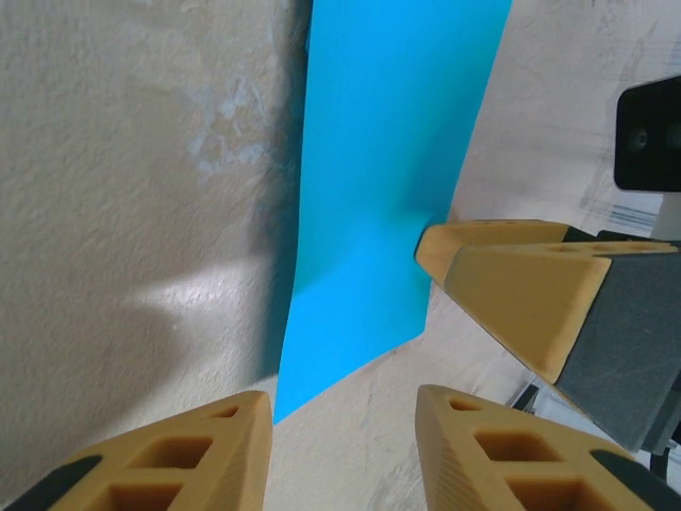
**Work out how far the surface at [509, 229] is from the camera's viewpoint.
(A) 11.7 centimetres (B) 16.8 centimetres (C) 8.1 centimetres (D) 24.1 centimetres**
(B)

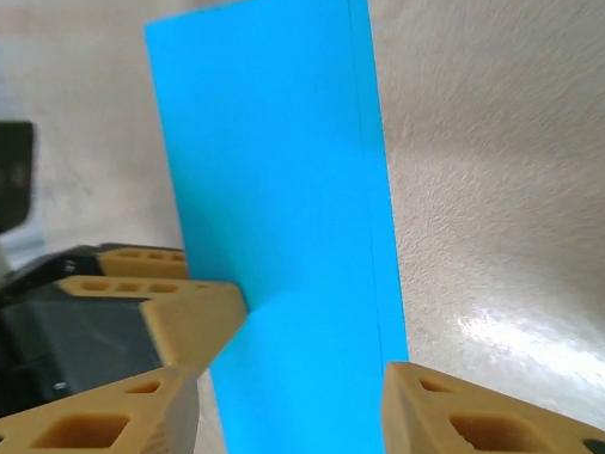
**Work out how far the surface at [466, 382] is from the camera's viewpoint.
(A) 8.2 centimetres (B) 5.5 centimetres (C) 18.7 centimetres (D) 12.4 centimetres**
(A)

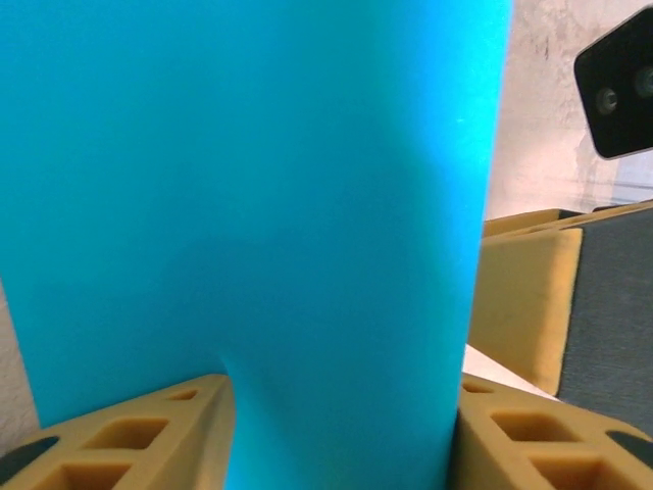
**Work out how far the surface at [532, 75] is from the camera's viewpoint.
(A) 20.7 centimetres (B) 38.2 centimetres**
(A)

